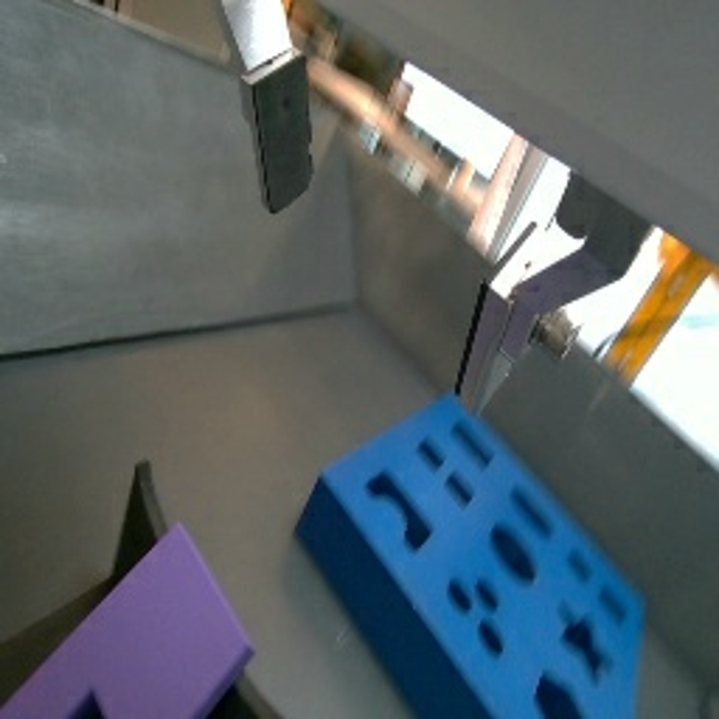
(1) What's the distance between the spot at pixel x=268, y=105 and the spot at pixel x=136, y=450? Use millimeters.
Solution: roughly 234 mm
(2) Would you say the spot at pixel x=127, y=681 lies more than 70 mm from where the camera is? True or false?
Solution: true
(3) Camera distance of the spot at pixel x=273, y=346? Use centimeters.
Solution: roughly 46.9 cm
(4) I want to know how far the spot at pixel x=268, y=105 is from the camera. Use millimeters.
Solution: roughly 140 mm
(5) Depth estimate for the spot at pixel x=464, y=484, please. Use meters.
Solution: roughly 0.383 m
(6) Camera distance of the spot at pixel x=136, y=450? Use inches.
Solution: roughly 12.0 in
